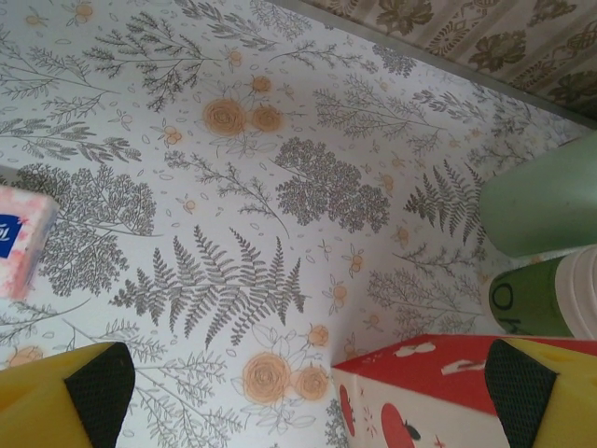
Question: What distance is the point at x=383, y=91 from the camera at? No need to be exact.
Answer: approximately 42 cm

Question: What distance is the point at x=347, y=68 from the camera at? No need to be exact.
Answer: approximately 41 cm

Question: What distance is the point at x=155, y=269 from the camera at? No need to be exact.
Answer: approximately 30 cm

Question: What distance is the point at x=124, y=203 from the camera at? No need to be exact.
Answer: approximately 30 cm

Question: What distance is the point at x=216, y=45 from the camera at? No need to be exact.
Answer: approximately 37 cm

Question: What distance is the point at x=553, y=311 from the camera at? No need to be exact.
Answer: approximately 30 cm

